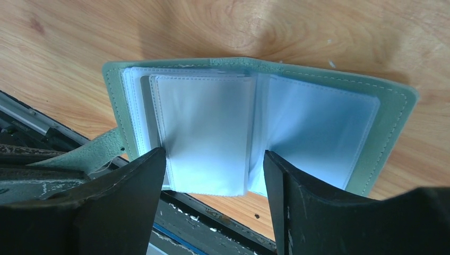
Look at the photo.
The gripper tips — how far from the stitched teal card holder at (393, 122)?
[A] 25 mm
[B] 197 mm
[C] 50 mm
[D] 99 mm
[D]
